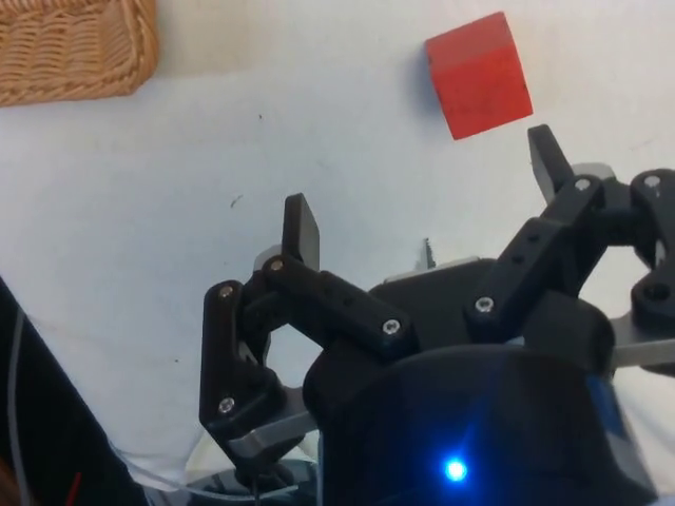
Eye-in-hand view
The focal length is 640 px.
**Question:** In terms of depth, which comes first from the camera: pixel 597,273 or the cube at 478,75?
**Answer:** cube at 478,75

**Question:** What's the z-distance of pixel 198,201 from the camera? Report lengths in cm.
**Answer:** 50.9

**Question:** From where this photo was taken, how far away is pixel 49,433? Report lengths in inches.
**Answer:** 41.0

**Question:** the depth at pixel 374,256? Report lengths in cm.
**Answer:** 53.7

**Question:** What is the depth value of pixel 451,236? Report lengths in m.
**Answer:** 0.518

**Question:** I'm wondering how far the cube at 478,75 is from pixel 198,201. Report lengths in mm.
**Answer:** 244

